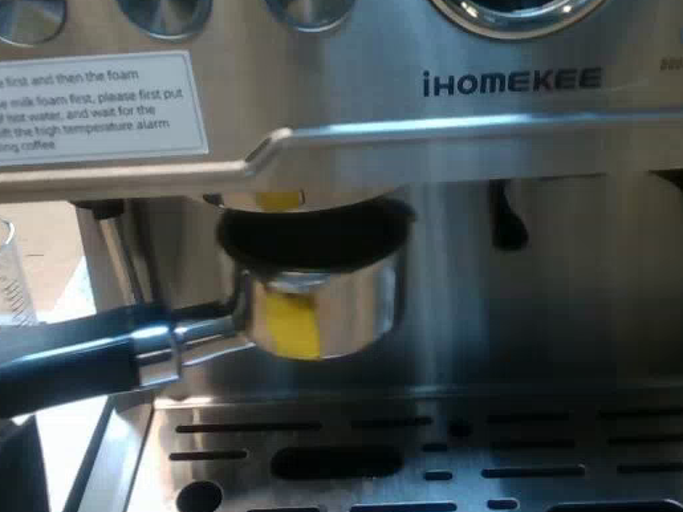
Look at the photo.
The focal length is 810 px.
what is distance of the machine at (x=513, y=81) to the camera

18.0cm

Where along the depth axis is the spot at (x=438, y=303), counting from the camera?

35.2cm

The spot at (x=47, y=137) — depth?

18.8cm

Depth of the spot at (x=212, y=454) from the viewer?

35.3cm

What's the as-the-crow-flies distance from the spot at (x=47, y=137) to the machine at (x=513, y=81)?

10.6cm

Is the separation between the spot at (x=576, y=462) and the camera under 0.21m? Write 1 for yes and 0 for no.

0

